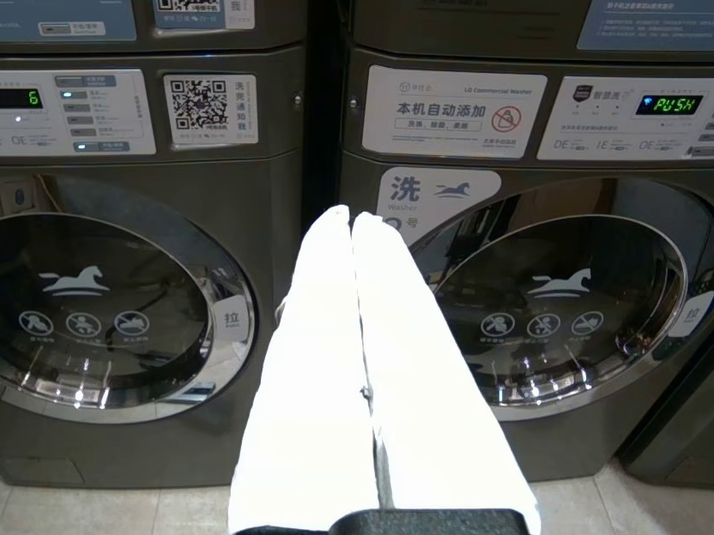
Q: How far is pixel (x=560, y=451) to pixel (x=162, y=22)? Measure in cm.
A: 111.9
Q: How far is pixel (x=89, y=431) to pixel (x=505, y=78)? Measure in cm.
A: 92.5
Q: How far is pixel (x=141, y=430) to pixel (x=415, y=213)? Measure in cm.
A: 67.8
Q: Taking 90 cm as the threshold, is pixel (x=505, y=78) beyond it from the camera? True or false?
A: false
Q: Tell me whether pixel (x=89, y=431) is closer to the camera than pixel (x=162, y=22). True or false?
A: false
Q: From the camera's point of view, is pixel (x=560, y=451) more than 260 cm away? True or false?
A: false
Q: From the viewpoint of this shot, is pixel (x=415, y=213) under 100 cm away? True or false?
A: true
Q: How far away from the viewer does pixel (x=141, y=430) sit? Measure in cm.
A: 103.2
